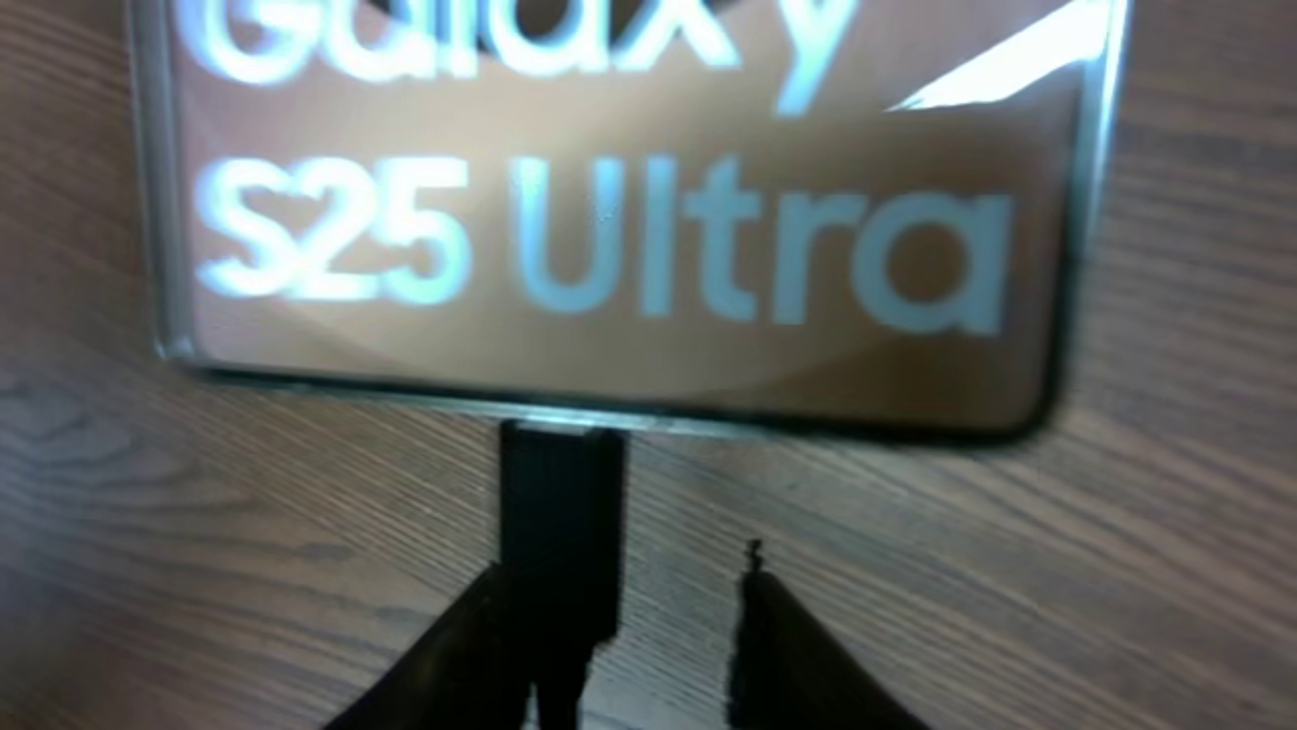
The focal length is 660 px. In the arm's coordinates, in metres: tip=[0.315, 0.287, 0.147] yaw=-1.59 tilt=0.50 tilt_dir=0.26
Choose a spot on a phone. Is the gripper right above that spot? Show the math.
Phone: at (633, 213)
Where the gripper would land: (641, 603)
Offset right in the image ≈ 0.006 m
Offset up in the image ≈ 0.044 m
Image right, in the arm's axes = (cos(yaw), sin(yaw)) = (cos(-1.59), sin(-1.59)) = (-0.019, -1.000)
Image up, in the arm's axes = (-sin(yaw), cos(yaw)) = (1.000, -0.019)
Move = offset right × image right + offset up × image up = 0.006 × (-0.019, -1.000) + 0.044 × (1.000, -0.019) = (0.044, -0.007) m
Target = tip + move = (0.315, 0.287) + (0.044, -0.007) = (0.359, 0.280) m
Distance to move = √(0.044² + (-0.007)²) = 0.045 m
Lined up (within 0.02 m)? 0.045 ≥ 0.02, so no
